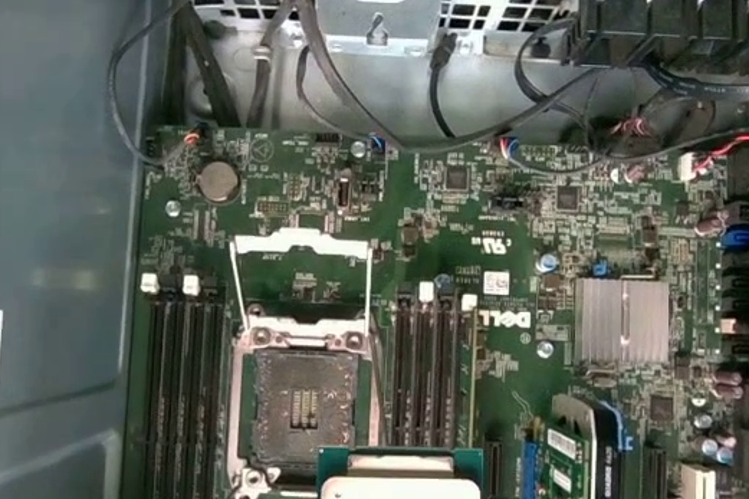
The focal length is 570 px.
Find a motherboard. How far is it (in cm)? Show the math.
Location: (342, 291)
Edges: (133, 346), (743, 379)
Span in pixels = √((743 - 133)² + (379 - 346)²) = 611 px
True span ≈ 30.5 cm
Depth = focal length × true span / span in pixels = 570 × 30.5 / 611 = 28.5 cm
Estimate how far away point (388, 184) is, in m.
0.297
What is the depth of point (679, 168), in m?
0.297
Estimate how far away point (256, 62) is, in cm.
31.5
